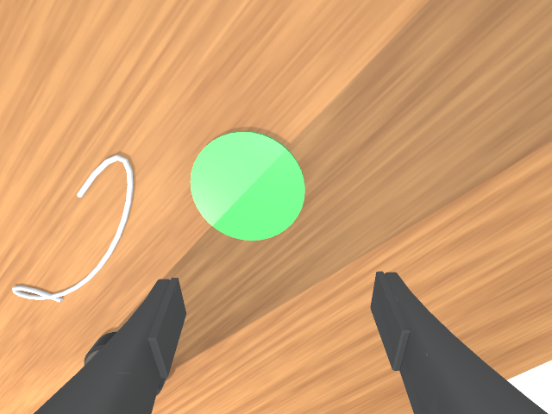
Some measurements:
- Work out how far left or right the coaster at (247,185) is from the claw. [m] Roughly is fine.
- 0.02 meters left.
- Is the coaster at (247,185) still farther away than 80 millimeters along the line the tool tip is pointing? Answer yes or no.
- Yes.
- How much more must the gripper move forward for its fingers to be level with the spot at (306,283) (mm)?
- 141 millimeters.
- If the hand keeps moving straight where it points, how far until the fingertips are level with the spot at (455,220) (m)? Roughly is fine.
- 0.13 meters.
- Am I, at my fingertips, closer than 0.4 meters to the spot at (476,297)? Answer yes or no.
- Yes.
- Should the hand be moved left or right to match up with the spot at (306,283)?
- Right.
